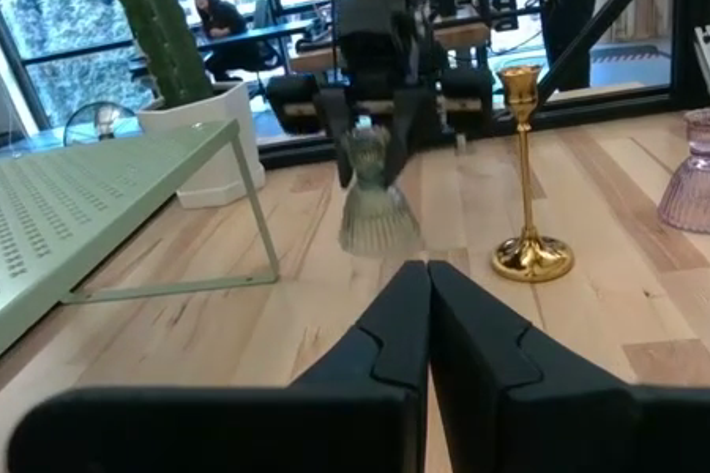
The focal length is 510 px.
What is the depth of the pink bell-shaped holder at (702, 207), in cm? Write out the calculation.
Physical size ≈ 10.3 cm
Edges: (704, 109), (704, 232)
Size in pixels = 232 − 109 = 123 px
Depth = focal length × physical size / size in pixels = 510 × 10.3 / 123 = 42.7 cm
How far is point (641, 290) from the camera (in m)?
0.376
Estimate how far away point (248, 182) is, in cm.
44.7
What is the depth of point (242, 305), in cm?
46.0
